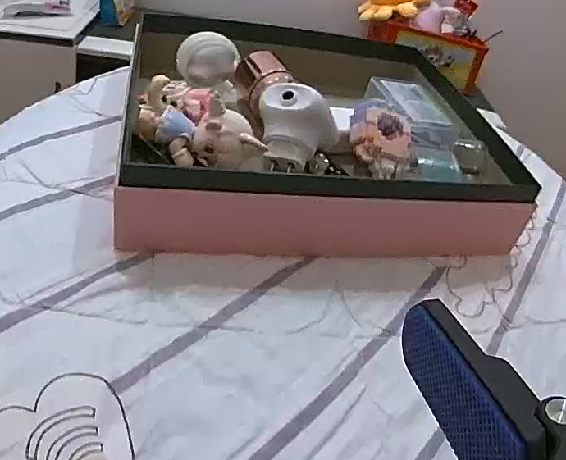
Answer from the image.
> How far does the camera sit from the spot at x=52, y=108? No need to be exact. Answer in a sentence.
It's roughly 36 centimeters from the lens.
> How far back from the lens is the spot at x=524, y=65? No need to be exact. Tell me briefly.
Maybe 157 centimeters.
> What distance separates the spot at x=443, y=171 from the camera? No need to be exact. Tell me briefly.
33 centimeters, roughly.
